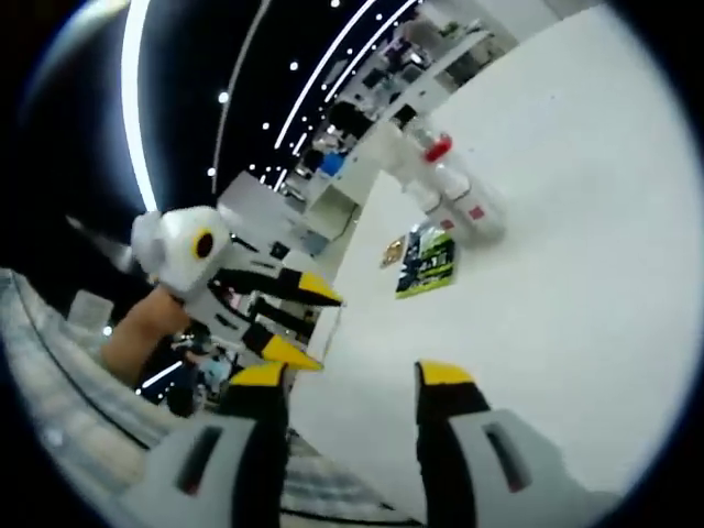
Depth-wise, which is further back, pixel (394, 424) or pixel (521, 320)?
pixel (394, 424)
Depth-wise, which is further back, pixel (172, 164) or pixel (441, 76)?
pixel (172, 164)
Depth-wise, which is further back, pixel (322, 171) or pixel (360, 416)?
pixel (322, 171)
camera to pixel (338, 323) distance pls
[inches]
19.6 inches
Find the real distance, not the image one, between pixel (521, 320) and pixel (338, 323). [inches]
15.4 inches
